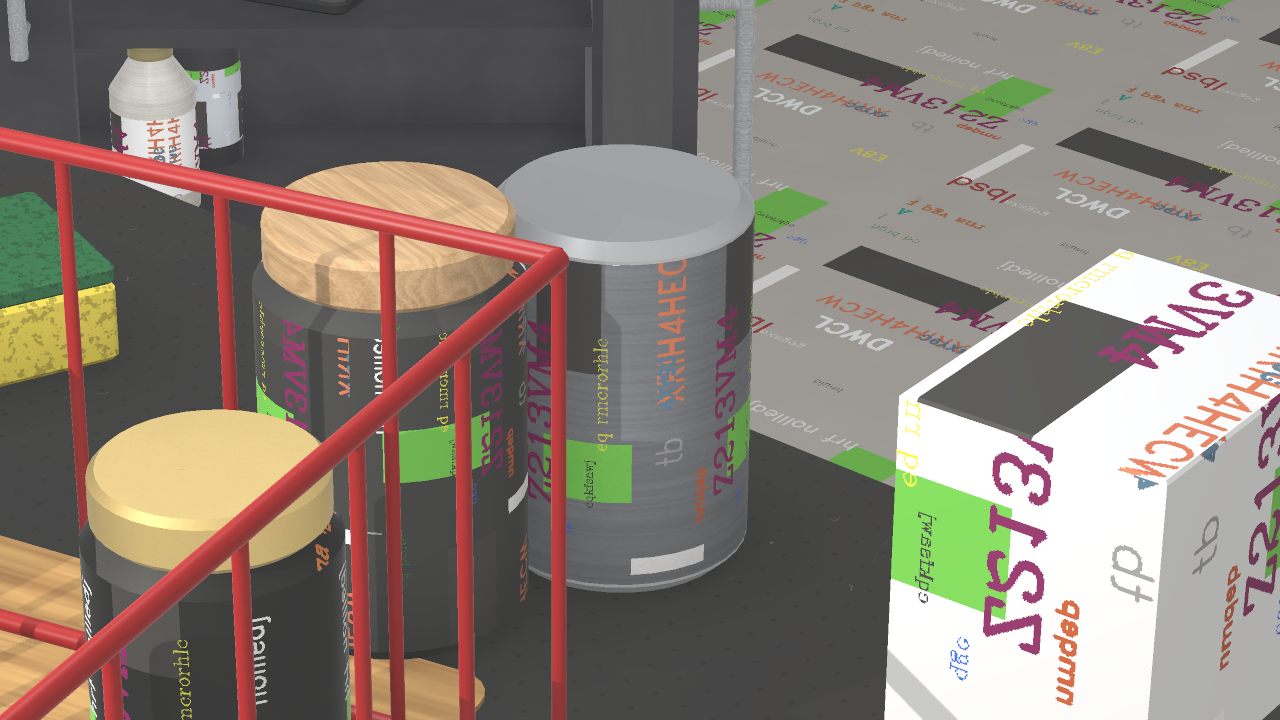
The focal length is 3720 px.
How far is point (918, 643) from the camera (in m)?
0.846
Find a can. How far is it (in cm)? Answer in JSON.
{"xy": [641, 362], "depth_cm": 102.1}
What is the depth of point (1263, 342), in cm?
84.6
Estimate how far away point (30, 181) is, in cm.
130.7
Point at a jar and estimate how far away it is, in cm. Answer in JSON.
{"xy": [343, 373], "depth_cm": 97.7}
